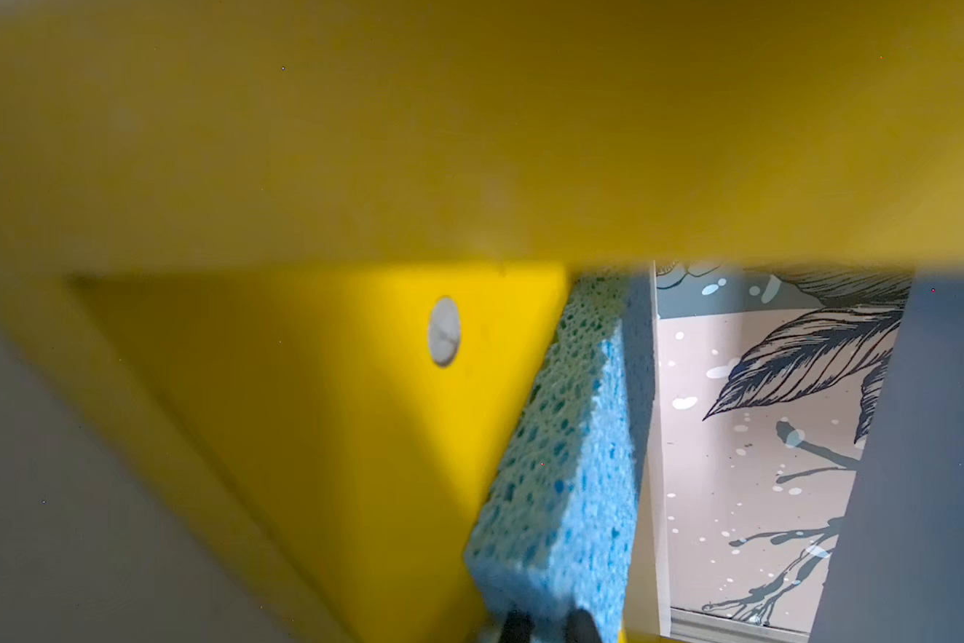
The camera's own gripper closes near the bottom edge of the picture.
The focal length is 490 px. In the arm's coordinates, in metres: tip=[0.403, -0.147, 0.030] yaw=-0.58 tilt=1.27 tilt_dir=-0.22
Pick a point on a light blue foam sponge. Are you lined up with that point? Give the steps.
Light blue foam sponge: pixel (547, 551)
Spot straight below the gripper: (497, 622)
Gap right in the picture ≈ -0.010 m (measured in the arm's xy plane; from this camera angle, the point appears right of the landing spot)
Gap up in the picture ≈ 0.020 m
Picture right, in the arm's axes = (cos(yaw), sin(yaw)) = (cos(-0.58), sin(-0.58)) = (0.836, -0.548)
Picture up, in the arm's axes = (-sin(yaw), cos(yaw)) = (0.548, 0.836)
Move = gap right * picture right + gap up * picture up = -0.010 * (0.836, -0.548) + 0.020 * (0.548, 0.836) = (0.003, 0.022) m
New position = tip + move = (0.403, -0.147) + (0.003, 0.022) = (0.406, -0.125) m
Length of the move = sqrt(0.003^2 + 0.022^2) = 0.022 m
Lined up (within 0.02 m)? 0.022 >= 0.02, so no
